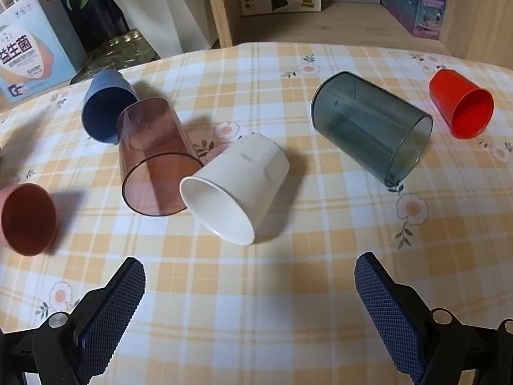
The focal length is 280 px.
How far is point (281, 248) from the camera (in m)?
0.208
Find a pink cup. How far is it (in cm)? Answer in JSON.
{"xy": [19, 215], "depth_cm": 21.7}
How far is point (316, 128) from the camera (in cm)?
25.1
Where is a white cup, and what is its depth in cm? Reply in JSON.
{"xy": [230, 194], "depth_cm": 16.9}
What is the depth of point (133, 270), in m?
0.099
